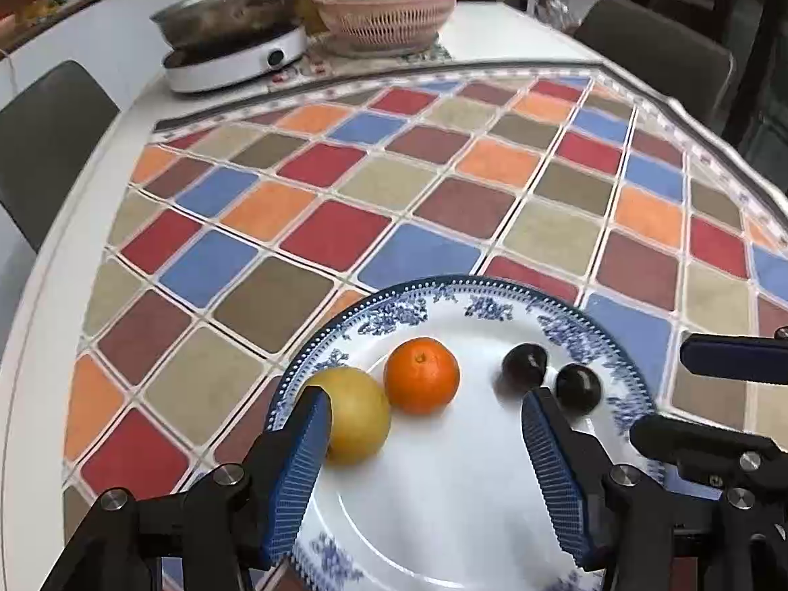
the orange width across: 4.0 cm
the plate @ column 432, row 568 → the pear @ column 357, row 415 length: 8.4 cm
